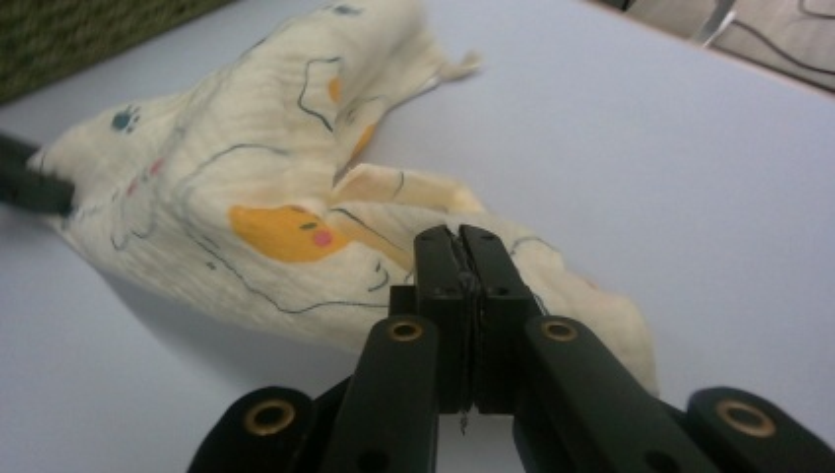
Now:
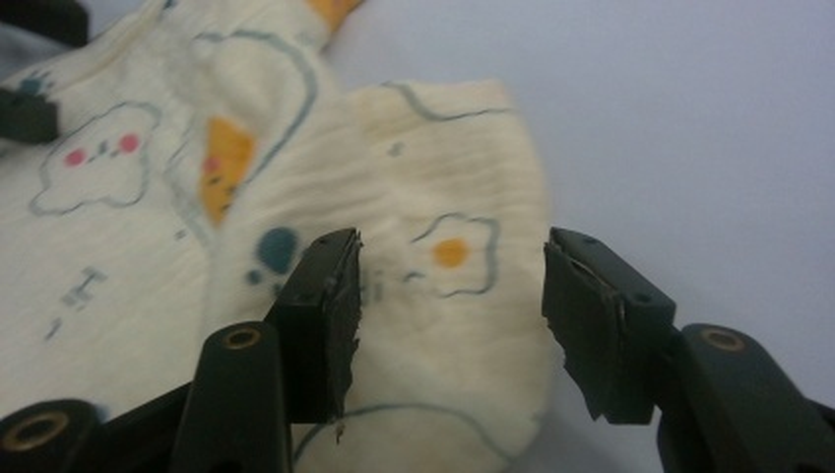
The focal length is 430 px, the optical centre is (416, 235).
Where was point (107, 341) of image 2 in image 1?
[175, 402]
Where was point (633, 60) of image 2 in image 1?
[558, 195]
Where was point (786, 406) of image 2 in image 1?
on the gripper
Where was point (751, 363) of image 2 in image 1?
on the gripper
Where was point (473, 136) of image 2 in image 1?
hidden
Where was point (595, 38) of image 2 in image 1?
[533, 177]
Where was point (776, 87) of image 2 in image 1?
[648, 221]
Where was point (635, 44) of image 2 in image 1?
[559, 184]
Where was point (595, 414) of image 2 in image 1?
on the gripper
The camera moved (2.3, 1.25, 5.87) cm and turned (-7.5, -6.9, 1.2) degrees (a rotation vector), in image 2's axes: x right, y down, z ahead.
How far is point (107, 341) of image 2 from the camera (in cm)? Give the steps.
Same point in image 1: (175, 402)
Lens distortion: small
With the camera's turn undone = (175, 402) rotated by (7.5, 6.9, -1.2) degrees = (250, 337)
Parallax in x = 250 - 107 = 143 px
Pixels from centre = 250 - 416 = -166 px
Depth = (focal length * move right - pixels from centre * move ahead) / parallax = (430 * 2.3 - (-166) * 5.87) / 143 = (989 - (-974.42)) / 143 = 1963.42 / 143 = 13.7 cm
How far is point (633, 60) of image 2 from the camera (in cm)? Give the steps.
Same point in image 1: (558, 195)
Lens distortion: small
With the camera's turn undone = (558, 195) rotated by (7.5, 6.9, -1.2) degrees = (621, 130)
Parallax in y = 130 - 60 = 70 px
Pixels from centre = 130 - 235 = -105 px
Depth = (focal length * move down - pixels from centre * move ahead) / parallax = (430 * 1.25 - (-105) * 5.87) / 70 = (537.5 - (-616.35)) / 70 = 1153.85 / 70 = 16.5 cm
